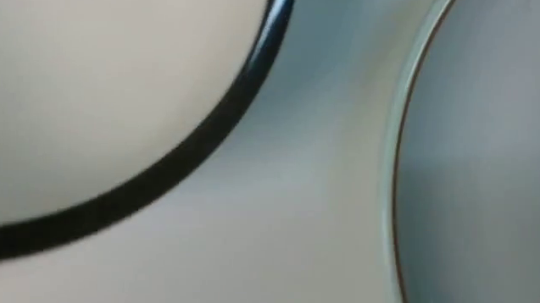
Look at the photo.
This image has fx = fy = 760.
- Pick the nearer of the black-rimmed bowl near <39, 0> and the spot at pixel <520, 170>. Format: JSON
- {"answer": "black-rimmed bowl near <39, 0>"}
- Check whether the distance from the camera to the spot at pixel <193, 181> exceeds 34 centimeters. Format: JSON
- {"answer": false}
